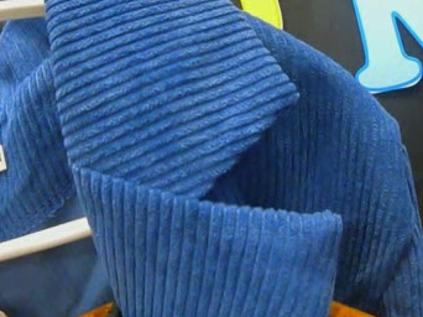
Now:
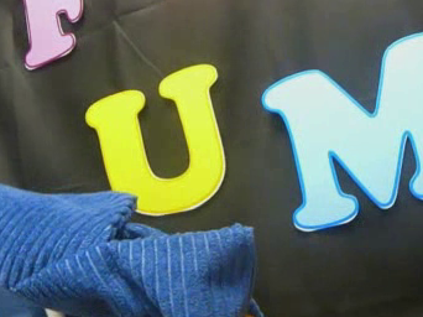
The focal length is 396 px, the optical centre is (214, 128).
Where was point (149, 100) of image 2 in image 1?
out of view
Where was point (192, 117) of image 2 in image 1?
out of view
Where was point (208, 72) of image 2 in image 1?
out of view
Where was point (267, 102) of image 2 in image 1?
out of view
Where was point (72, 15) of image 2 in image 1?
out of view
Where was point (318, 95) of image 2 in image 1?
out of view
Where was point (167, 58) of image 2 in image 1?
out of view
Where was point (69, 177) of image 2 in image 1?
hidden
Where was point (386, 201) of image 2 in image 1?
out of view
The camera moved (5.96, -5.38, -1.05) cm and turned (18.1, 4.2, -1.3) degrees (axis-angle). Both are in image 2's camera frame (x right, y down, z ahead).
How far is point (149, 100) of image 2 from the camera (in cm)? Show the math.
In image 1: out of view, so can't triangulate
Estimated depth ≈ 80.9 cm
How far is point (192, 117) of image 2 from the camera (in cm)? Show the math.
In image 1: out of view, so can't triangulate
Estimated depth ≈ 76.9 cm
